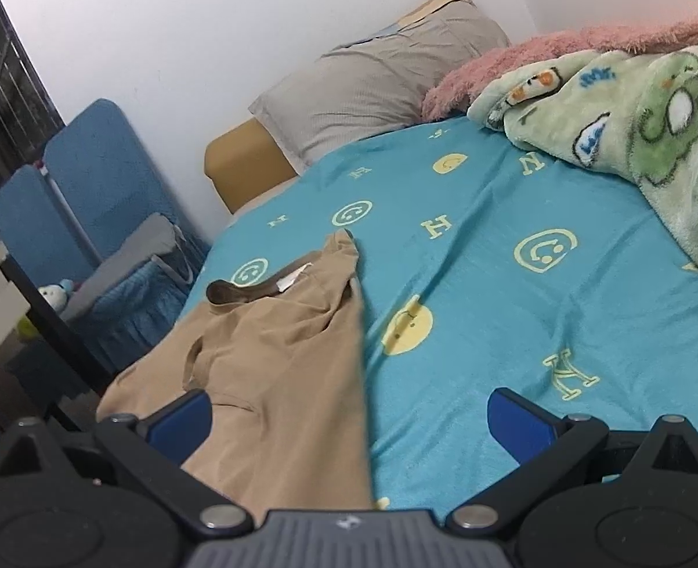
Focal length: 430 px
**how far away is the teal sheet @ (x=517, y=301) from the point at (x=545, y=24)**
105.6 centimeters.

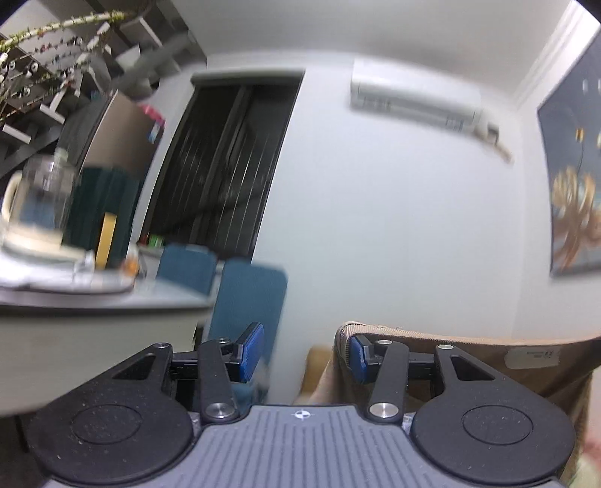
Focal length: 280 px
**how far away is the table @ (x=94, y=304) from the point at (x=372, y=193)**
141.2 centimeters.

